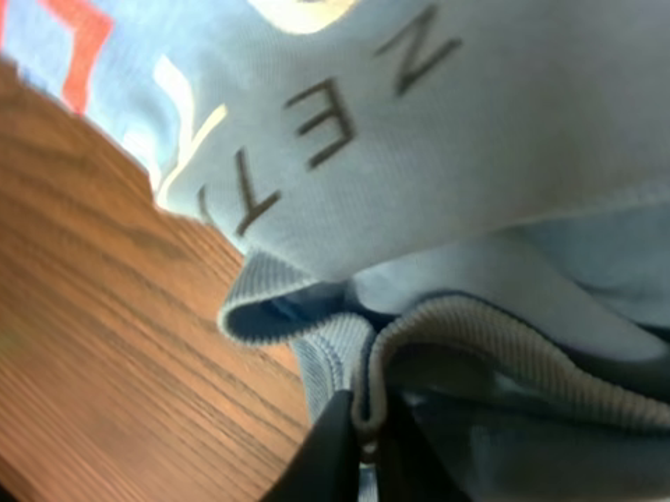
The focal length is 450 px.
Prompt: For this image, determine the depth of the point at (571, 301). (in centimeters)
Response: 9.2cm

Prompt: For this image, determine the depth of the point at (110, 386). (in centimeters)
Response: 20.1cm

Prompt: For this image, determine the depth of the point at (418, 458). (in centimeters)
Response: 6.3cm

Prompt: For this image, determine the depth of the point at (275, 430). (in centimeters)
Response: 17.4cm

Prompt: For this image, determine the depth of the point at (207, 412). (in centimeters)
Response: 18.4cm

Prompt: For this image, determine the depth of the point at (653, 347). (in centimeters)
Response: 9.1cm

